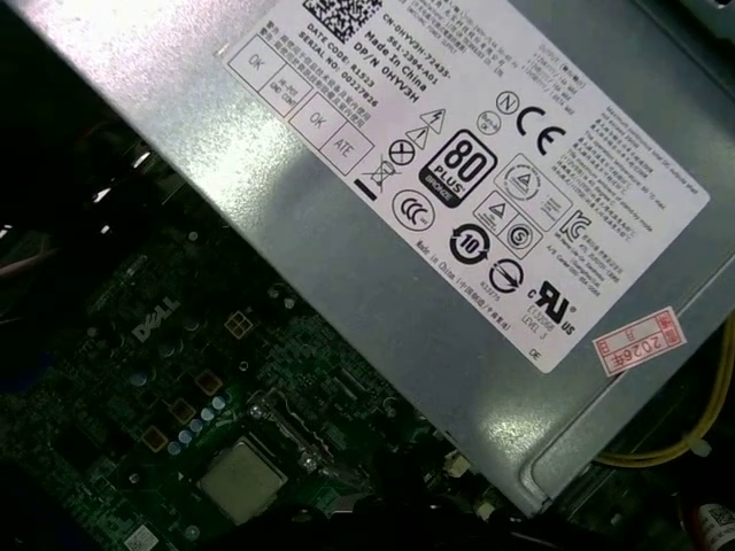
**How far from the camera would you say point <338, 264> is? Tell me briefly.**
Its depth is about 0.078m.

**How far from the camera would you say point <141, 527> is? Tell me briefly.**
Its depth is about 0.216m.

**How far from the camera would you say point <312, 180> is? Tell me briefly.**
Its depth is about 0.078m.

